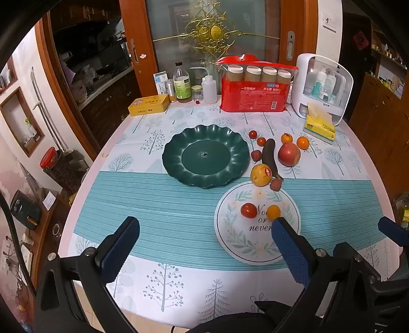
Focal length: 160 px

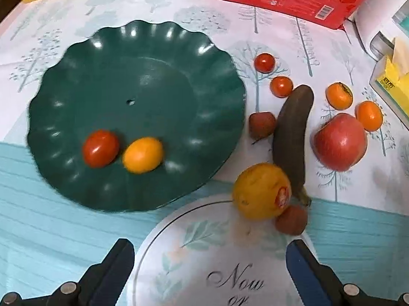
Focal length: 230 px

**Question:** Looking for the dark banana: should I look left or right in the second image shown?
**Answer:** right

